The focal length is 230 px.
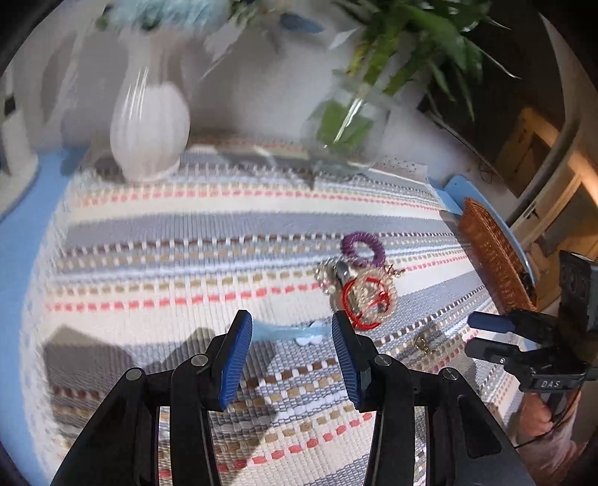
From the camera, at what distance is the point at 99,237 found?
158mm

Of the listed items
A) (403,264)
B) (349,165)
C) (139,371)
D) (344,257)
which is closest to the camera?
(139,371)

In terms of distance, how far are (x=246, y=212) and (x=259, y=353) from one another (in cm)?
14.4

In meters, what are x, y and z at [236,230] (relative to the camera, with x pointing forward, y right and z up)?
(0.216, -0.056, 0.024)

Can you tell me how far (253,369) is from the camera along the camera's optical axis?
0.479 feet

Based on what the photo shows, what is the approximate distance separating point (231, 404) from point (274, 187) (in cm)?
23.8

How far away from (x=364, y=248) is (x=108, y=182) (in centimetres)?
31.7

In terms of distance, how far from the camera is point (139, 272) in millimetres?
157

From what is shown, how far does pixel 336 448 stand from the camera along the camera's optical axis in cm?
12.3

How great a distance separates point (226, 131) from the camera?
32.5cm

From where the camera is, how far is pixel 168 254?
0.177m

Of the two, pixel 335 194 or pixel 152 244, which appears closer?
pixel 152 244

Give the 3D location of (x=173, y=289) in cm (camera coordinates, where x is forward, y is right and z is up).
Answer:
(16.1, -9.4, -2.6)

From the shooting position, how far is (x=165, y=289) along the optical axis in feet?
0.520

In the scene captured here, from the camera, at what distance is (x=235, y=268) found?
19.1cm

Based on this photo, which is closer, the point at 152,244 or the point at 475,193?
the point at 152,244

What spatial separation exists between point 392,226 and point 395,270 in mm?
85

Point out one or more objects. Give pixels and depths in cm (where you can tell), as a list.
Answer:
- purple coil band (363, 249)
- woven brown basket (497, 258)
- light-blue hair clip (292, 332): 17.3 cm
